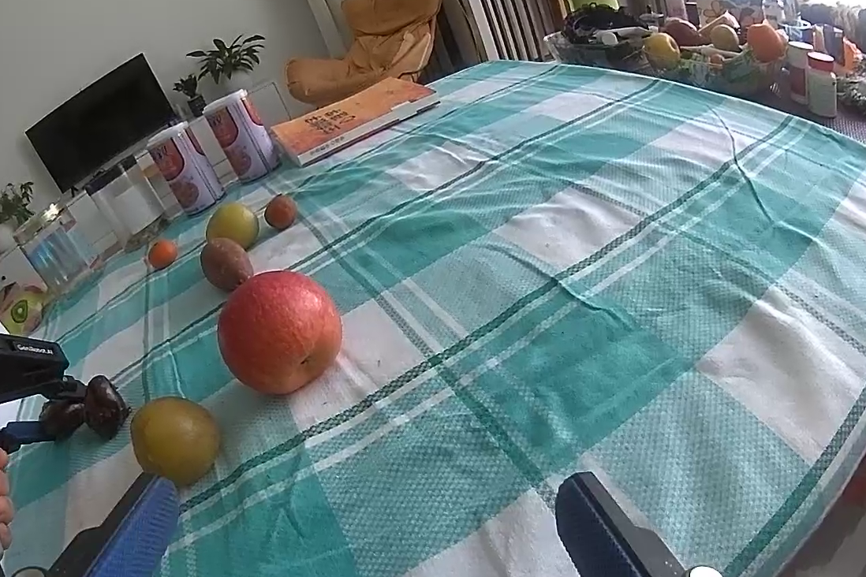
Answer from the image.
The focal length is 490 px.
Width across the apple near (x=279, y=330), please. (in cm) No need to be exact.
7 cm
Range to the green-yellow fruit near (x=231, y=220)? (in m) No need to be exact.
0.43 m
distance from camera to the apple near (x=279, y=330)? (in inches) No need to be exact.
9 in
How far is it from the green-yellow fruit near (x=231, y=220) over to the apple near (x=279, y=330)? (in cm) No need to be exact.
23 cm
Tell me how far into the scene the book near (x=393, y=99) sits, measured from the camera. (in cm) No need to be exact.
59 cm
